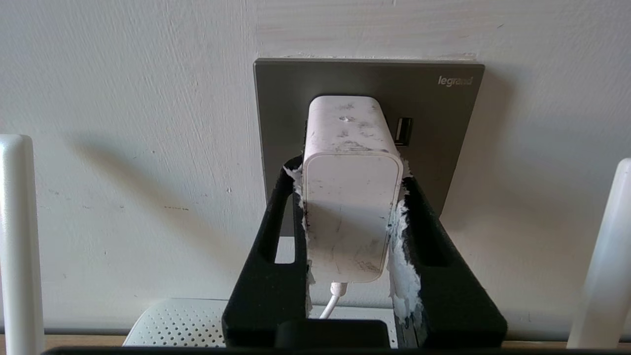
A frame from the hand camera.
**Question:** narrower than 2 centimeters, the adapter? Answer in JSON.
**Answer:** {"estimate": false}

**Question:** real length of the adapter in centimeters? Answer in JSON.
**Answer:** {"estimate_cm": 7.4}

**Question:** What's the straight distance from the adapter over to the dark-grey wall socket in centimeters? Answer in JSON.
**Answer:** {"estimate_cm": 6.5}

